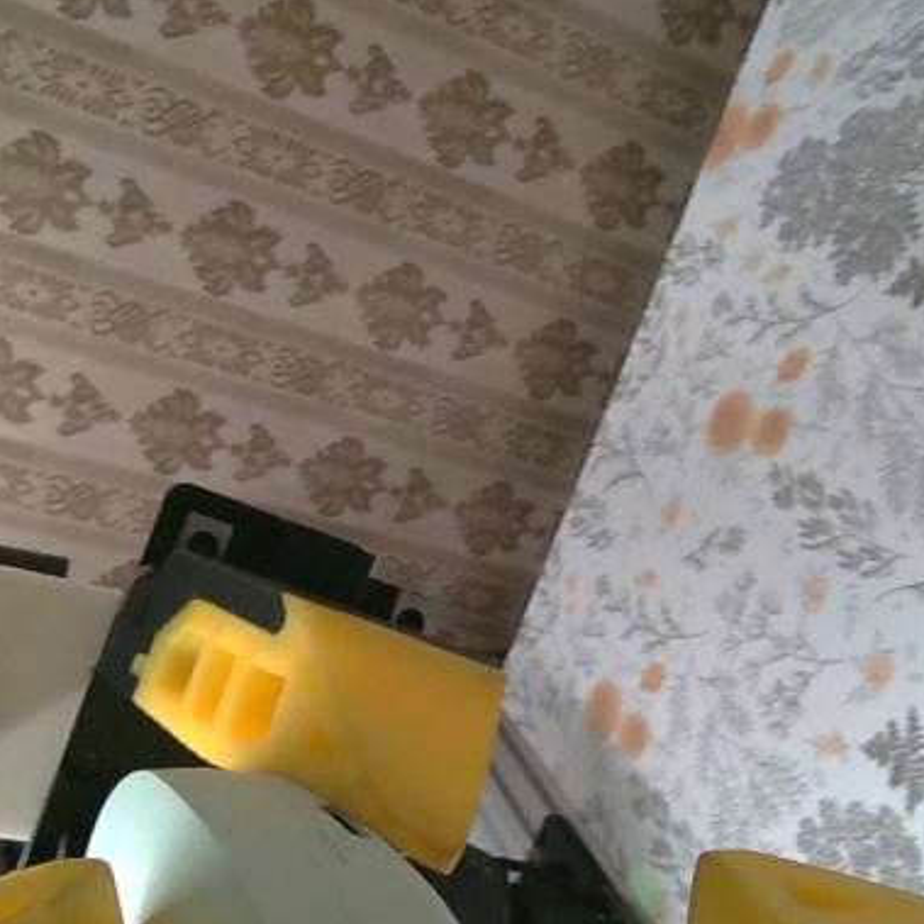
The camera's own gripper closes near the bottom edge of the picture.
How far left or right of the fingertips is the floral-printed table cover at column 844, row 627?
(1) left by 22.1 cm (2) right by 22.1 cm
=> 2
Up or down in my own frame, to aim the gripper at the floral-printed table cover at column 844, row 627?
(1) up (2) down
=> 2
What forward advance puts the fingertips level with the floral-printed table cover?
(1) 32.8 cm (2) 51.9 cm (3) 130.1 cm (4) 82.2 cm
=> 1
